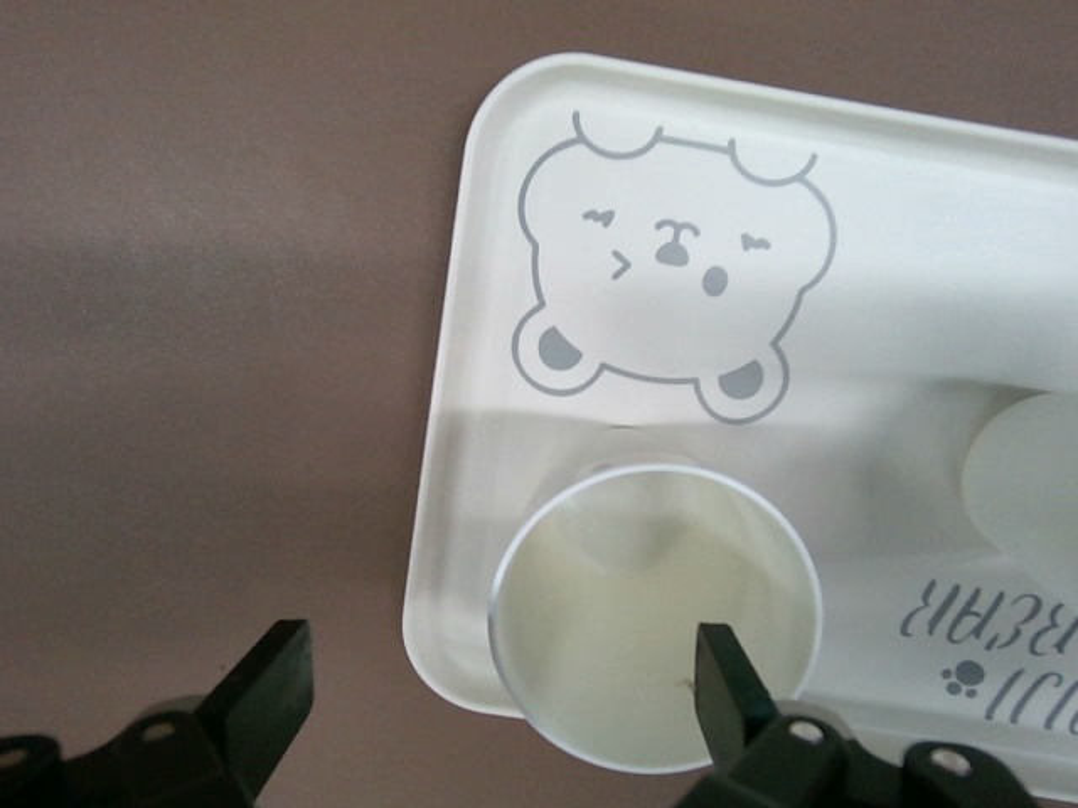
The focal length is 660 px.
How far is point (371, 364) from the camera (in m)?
0.22
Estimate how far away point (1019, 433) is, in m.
0.21
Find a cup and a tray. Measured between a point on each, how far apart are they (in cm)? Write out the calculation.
Cup: pixel (642, 546), depth ~ 23.4 cm
Tray: pixel (805, 287), depth ~ 21.9 cm
Difference in the image plane ~ 10.4 cm
Depth difference = 23.4 - 21.9 = 1.5 cm
Distance = sqrt(difference in the image plane**2 + depth difference**2) = sqrt(10.4**2 + 1.5**2) = 10.5 cm
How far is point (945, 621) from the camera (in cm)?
24.3
